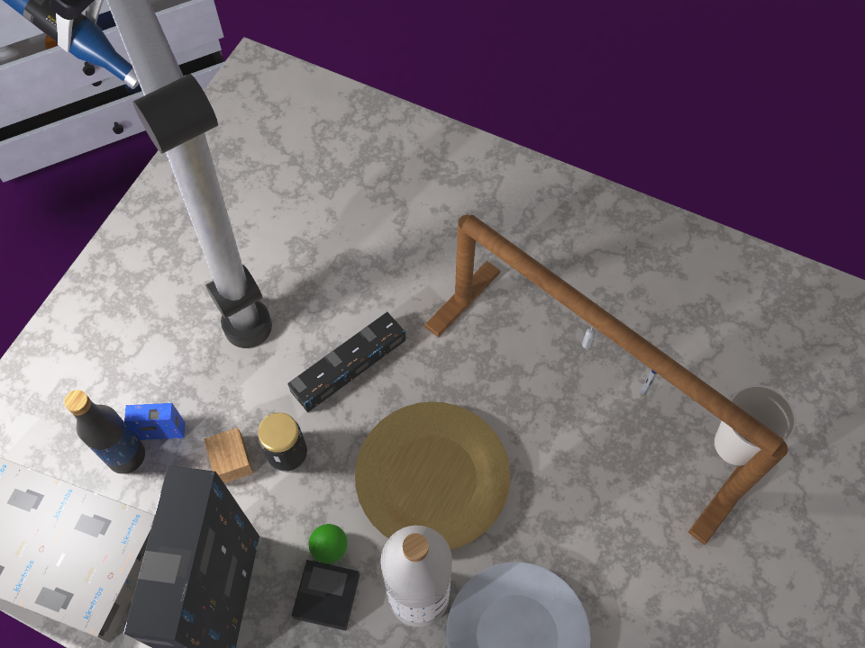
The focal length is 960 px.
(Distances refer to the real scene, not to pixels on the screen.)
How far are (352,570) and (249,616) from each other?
163 mm

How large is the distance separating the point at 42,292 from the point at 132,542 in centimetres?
135.9

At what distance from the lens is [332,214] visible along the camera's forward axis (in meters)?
1.671

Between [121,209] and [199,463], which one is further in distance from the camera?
[121,209]

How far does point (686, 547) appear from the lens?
1415 mm

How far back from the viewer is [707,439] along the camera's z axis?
1.489m

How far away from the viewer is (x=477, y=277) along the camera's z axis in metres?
1.602

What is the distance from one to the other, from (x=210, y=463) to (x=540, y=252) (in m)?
0.647

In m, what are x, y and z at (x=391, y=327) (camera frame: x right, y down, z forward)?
(-0.066, 0.005, 1.535)

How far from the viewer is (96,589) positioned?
52.54 inches

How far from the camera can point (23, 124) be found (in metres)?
2.568

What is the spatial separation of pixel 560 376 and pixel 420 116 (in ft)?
1.868

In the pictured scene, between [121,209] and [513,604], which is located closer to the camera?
[513,604]

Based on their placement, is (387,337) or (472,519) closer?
(472,519)

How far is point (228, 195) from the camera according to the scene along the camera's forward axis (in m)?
1.689

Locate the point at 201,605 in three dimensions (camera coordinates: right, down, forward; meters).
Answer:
(-0.276, 0.336, 1.141)

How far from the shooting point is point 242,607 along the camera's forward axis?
4.479ft

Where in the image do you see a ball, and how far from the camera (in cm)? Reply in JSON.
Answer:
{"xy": [328, 544], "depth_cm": 136.1}

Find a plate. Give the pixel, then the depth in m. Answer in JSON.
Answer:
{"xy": [432, 472], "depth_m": 1.461}
